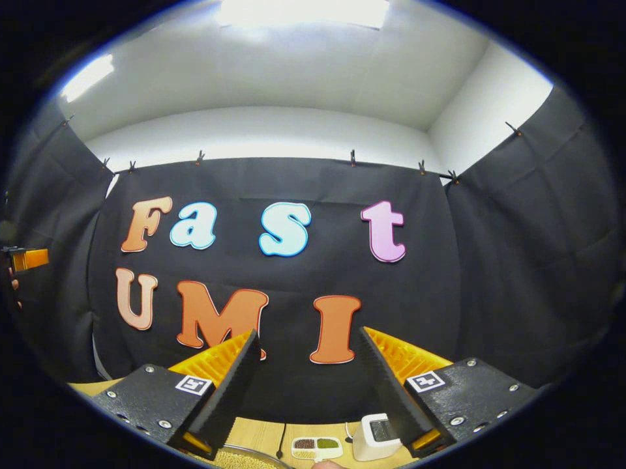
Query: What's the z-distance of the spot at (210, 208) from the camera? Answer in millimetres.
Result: roughly 706 millimetres
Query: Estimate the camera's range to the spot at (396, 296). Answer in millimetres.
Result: roughly 634 millimetres
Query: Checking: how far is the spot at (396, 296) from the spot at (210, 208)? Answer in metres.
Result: roughly 0.754 metres
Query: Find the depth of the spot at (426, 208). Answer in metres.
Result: roughly 0.800 metres
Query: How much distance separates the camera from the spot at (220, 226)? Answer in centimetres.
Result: roughly 70.1 centimetres
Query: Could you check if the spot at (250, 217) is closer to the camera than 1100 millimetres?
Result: yes
